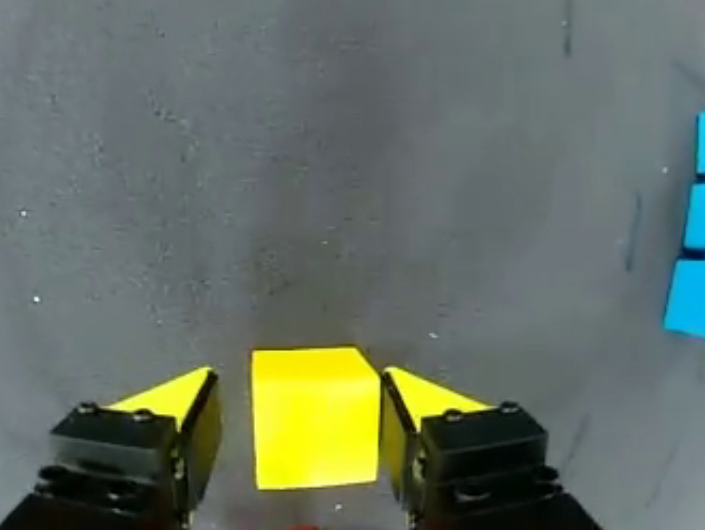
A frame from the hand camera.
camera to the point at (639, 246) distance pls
About 15.4 centimeters.
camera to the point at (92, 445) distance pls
About 6.5 centimeters.
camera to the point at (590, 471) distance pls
About 16.0 centimeters.
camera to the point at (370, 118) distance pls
About 12.7 centimeters.
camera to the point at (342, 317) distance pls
About 13.1 centimeters.
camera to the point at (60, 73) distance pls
About 10.7 centimeters.
